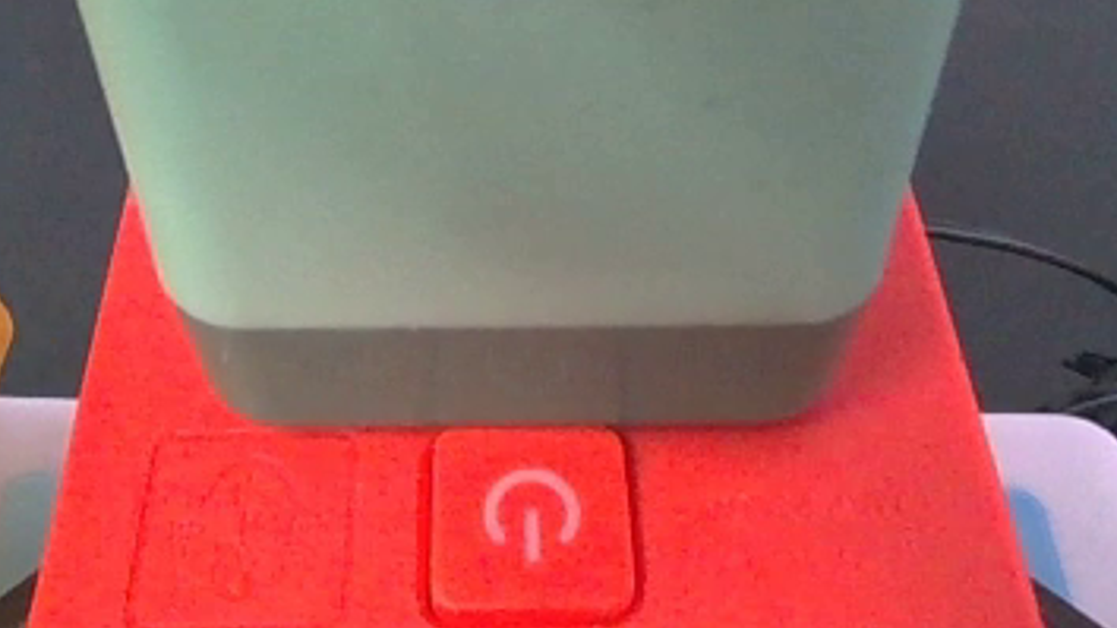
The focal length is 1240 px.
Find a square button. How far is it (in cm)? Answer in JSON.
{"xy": [528, 506], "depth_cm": 7.3}
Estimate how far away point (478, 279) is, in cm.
6.5
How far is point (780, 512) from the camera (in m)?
0.073
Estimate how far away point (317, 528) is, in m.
0.073
